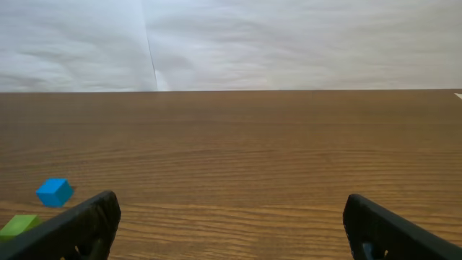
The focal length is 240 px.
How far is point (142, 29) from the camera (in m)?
0.564
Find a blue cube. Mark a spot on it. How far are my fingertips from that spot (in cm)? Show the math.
Where the fingertips would meet: pixel (230, 205), depth ~ 9.9 cm
Blue cube: pixel (53, 191), depth ~ 30.9 cm
Forward = object depth - fingertip depth = 30.9 - 9.9 = 21.0 cm
Right of the fingertips ~ -23.3 cm
Down from the fingertips ~ 4.8 cm
Total distance = sqrt(forward**2 + right**2 + down**2) = sqrt(21.0**2 + (-23.3)**2 + 4.8**2) = 31.7 cm
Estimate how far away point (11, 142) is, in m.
0.454
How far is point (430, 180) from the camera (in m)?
0.340
